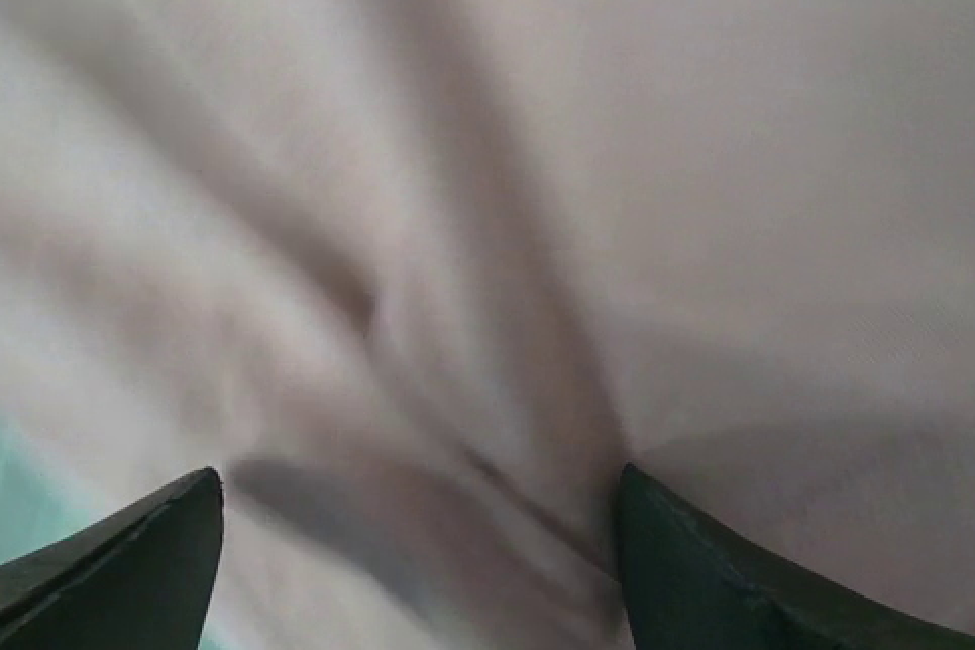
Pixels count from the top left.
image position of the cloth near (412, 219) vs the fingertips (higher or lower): higher
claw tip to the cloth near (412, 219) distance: 0.050 m
